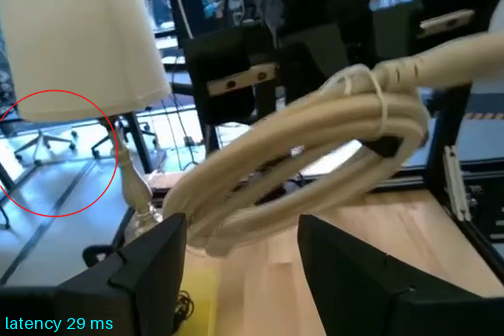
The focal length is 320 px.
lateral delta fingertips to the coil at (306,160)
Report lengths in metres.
right by 0.028 meters
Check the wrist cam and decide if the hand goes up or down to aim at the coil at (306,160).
up
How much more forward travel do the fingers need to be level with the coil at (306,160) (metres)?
0.027 meters
